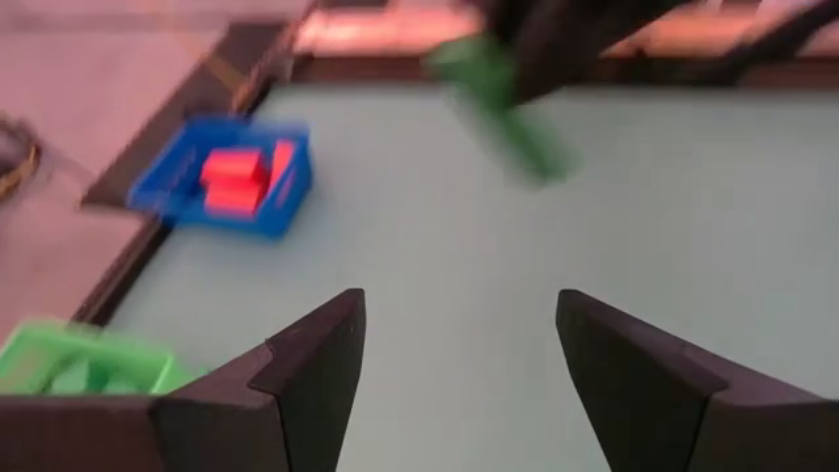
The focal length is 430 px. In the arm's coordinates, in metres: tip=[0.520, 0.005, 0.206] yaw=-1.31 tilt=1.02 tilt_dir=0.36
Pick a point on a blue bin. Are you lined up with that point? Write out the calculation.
Blue bin: pixel (167, 192)
Going straight down, the gripper lands at: (491, 466)
Error right in the image ≈ -0.302 m
Error up in the image ≈ 0.249 m
Image right, in the arm's axes = (cos(yaw), sin(yaw)) = (cos(-1.31), sin(-1.31)) = (0.258, -0.966)
Image up, in the arm's axes = (-sin(yaw), cos(yaw)) = (0.966, 0.258)
Move = error right * image right + error up * image up = -0.302 * (0.258, -0.966) + 0.249 * (0.966, 0.258) = (0.163, 0.356) m
New position = tip + move = (0.520, 0.005) + (0.163, 0.356) = (0.683, 0.361) m
Length of the move = sqrt(0.163^2 + 0.356^2) = 0.392 m
Lined up (within 0.02 m)? 0.392 >= 0.02, so no
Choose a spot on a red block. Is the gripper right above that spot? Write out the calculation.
Red block: pixel (234, 165)
Going straight down, the gripper lands at: (491, 466)
Error right in the image ≈ -0.234 m
Error up in the image ≈ 0.274 m
Image right, in the arm's axes = (cos(yaw), sin(yaw)) = (cos(-1.31), sin(-1.31)) = (0.258, -0.966)
Image up, in the arm's axes = (-sin(yaw), cos(yaw)) = (0.966, 0.258)
Move = error right * image right + error up * image up = -0.234 * (0.258, -0.966) + 0.274 * (0.966, 0.258) = (0.204, 0.297) m
New position = tip + move = (0.520, 0.005) + (0.204, 0.297) = (0.724, 0.302) m
Length of the move = sqrt(0.204^2 + 0.297^2) = 0.360 m
Lined up (within 0.02 m)? 0.360 >= 0.02, so no
